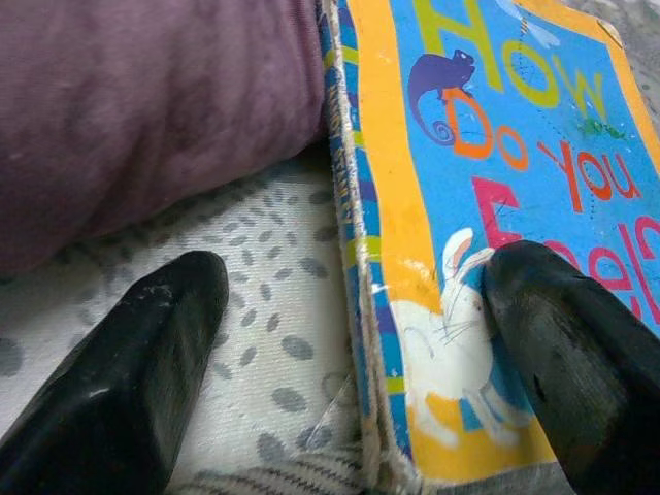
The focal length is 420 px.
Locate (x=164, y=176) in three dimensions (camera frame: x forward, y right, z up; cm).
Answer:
(8.5, -3.4, 1.4)

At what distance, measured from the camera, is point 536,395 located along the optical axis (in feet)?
0.253

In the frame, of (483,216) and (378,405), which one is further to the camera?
(483,216)

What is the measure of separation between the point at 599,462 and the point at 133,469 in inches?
2.70

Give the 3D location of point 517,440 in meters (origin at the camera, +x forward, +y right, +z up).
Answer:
(0.091, 0.040, -0.042)

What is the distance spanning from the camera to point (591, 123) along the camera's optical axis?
169mm

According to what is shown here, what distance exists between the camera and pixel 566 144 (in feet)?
0.505

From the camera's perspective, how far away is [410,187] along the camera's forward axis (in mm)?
108

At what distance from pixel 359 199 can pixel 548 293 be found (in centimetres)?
4.4

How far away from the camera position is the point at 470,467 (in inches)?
3.30

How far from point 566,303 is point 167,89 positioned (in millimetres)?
78

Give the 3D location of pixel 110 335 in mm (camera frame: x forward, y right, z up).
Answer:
(64, -34, -13)

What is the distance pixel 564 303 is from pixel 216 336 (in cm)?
7.2

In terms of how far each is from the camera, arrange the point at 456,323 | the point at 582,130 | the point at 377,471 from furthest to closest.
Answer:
the point at 582,130 → the point at 456,323 → the point at 377,471

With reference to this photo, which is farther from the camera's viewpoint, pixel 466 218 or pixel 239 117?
pixel 466 218

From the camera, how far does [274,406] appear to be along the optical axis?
9.8 centimetres

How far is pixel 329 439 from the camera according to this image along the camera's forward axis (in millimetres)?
97

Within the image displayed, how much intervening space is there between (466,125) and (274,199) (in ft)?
0.208

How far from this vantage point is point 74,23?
0.061 metres

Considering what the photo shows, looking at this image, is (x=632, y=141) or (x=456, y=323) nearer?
(x=456, y=323)

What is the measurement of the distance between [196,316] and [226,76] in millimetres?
48

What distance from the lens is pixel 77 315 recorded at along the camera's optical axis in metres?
0.092

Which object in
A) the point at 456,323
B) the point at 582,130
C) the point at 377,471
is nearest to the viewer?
the point at 377,471
